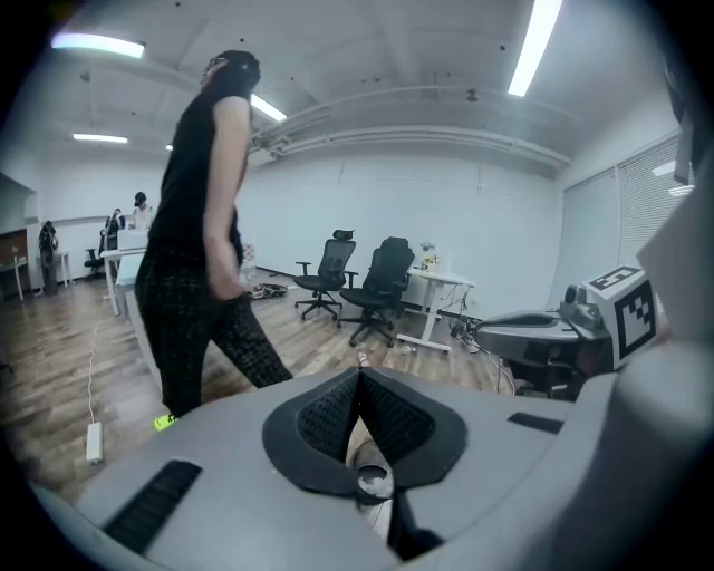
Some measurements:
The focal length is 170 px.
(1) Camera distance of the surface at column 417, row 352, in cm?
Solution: I'd say 154.3 centimetres.
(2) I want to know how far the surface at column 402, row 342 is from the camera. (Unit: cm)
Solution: It's about 169.9 centimetres away.
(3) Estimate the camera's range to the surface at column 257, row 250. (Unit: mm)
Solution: It's about 4038 millimetres away.
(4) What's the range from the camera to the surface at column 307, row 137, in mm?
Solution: Estimated at 2734 millimetres.
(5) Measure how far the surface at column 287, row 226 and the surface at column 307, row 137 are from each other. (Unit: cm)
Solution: Roughly 198.4 centimetres.
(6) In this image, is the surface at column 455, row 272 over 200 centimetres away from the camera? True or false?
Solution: True.
